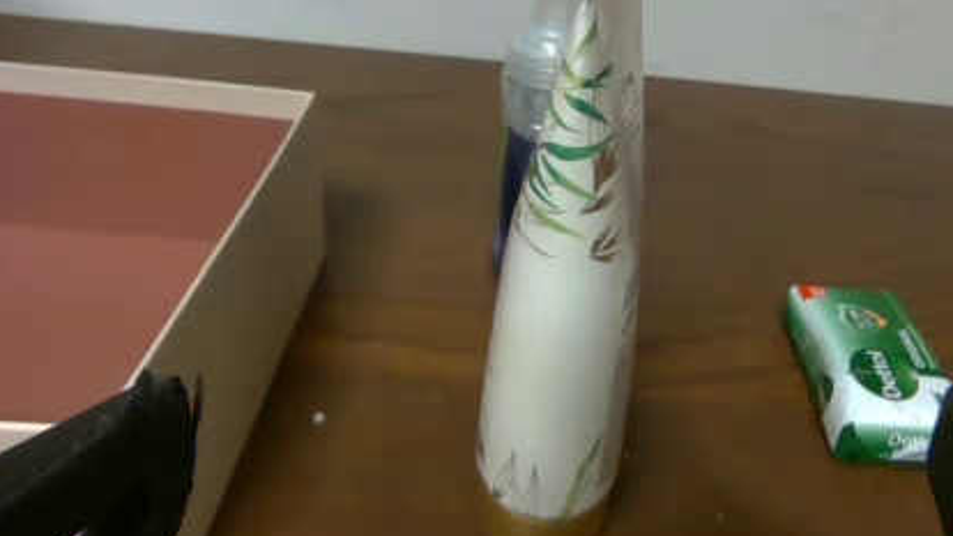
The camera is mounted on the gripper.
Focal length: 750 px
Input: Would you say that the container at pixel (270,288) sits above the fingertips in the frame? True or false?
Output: true
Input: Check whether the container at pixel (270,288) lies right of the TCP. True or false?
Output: false
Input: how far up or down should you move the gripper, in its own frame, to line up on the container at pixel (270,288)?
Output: down by 9.2 cm
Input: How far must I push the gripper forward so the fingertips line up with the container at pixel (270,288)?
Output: approx. 17.2 cm
